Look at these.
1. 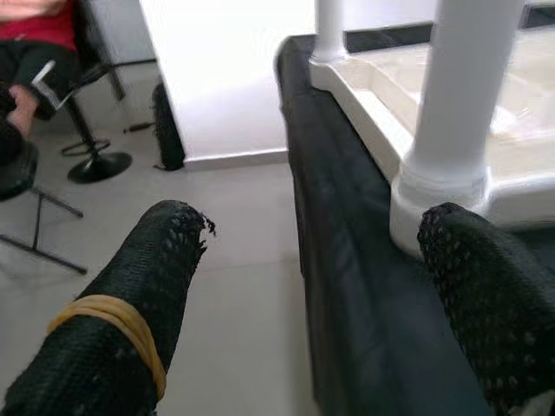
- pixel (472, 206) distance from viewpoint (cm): 22
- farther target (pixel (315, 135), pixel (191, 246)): pixel (315, 135)
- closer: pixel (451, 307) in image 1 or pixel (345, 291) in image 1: pixel (451, 307) in image 1
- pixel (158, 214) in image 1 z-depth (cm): 9
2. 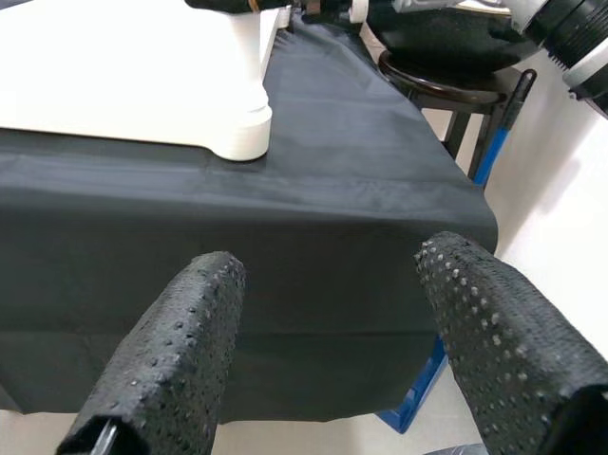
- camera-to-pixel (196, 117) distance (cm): 35
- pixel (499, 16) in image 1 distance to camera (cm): 16
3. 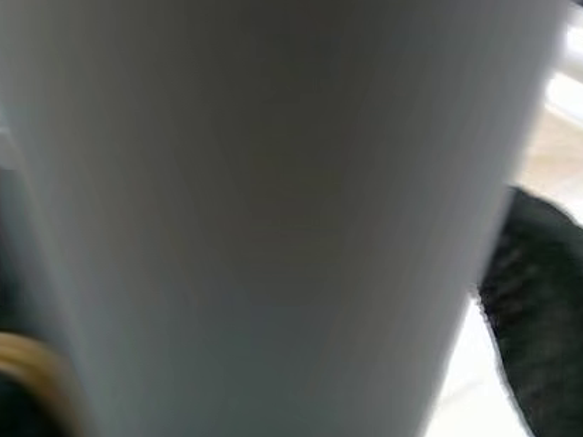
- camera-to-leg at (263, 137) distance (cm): 5
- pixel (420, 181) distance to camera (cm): 6
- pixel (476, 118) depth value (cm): 6
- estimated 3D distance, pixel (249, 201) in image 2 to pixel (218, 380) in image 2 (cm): 26
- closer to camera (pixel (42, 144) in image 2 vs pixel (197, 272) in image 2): pixel (197, 272) in image 2
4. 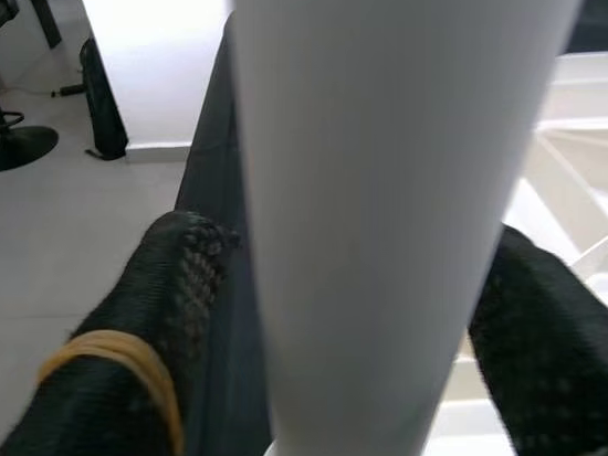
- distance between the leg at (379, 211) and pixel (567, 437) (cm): 4
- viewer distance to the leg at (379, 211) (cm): 6
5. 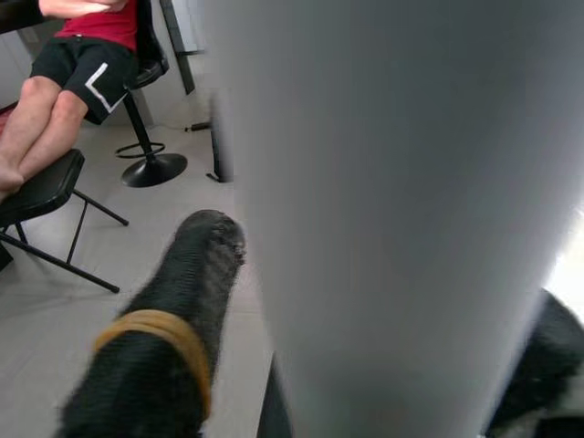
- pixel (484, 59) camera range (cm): 6
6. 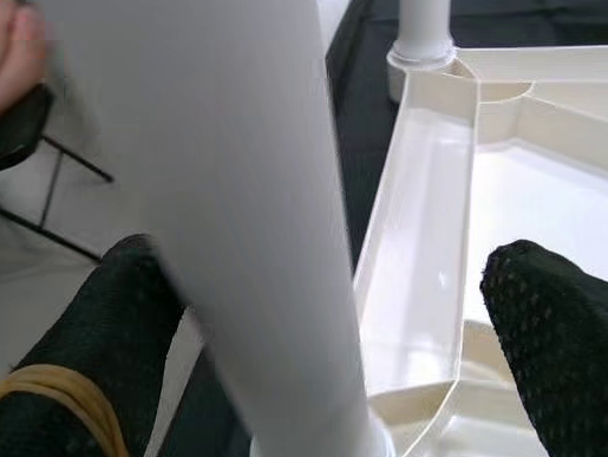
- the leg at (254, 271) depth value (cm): 8
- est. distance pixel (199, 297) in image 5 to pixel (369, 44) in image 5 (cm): 5
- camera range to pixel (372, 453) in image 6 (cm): 15
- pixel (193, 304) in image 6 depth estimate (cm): 8
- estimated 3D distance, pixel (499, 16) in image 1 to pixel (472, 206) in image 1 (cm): 10
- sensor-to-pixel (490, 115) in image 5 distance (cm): 5
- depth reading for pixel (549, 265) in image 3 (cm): 7
